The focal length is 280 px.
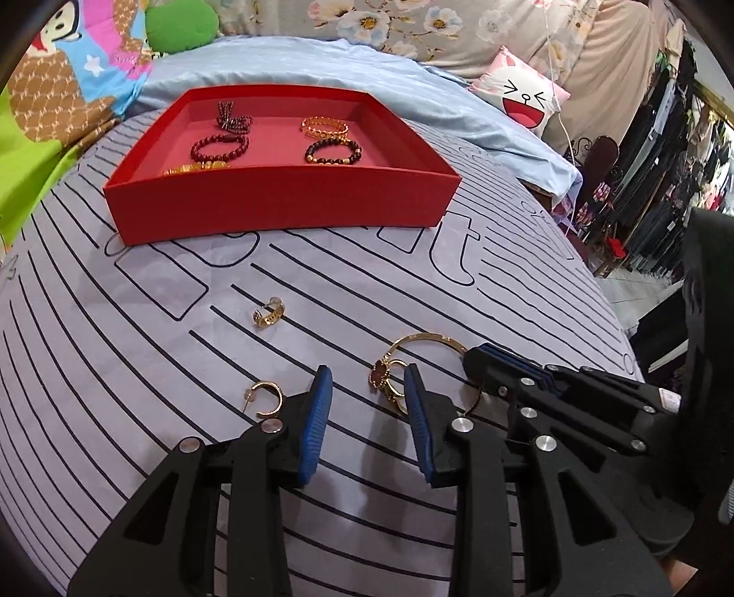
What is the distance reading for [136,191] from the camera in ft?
0.365

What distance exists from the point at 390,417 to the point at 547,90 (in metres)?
1.371

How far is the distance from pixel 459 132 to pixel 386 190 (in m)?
0.493

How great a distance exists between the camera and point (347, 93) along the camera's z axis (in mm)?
302

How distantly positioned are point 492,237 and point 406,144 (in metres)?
0.122

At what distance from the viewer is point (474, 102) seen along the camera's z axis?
2.369 feet

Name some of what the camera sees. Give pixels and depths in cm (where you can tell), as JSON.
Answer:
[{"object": "red tray", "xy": [275, 202], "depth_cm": 15.8}, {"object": "laughing-face pillow", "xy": [523, 97], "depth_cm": 80.9}, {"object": "thin gold bangle", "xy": [427, 341]}, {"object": "dark red clover", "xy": [388, 381], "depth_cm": 13.8}, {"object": "light blue blanket", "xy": [321, 69], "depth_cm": 43.6}, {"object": "gold hoop earring", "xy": [269, 400]}]

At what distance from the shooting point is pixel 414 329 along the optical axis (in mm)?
164

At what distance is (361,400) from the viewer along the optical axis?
131 mm

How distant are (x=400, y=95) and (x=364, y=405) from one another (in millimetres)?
556

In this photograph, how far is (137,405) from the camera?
9.4 cm

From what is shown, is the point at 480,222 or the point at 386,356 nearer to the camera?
the point at 386,356

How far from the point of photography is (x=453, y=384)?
14.9cm

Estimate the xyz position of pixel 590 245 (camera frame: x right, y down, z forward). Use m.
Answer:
(2.051, -0.479, 1.962)

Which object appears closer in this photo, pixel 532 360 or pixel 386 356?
pixel 386 356

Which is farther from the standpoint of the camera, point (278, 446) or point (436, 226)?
point (436, 226)

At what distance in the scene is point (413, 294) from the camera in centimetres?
17.9

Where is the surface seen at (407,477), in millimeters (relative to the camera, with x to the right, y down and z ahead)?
(19, 84, 112)
